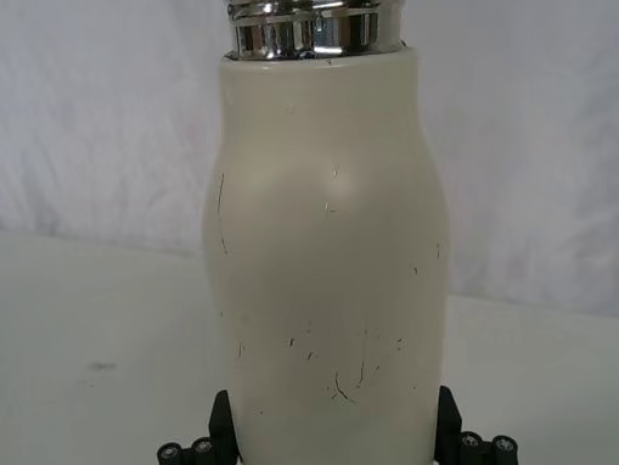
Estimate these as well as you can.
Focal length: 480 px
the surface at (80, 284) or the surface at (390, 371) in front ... surface at (390, 371)
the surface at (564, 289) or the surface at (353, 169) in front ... surface at (353, 169)
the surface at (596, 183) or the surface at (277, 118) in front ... surface at (277, 118)
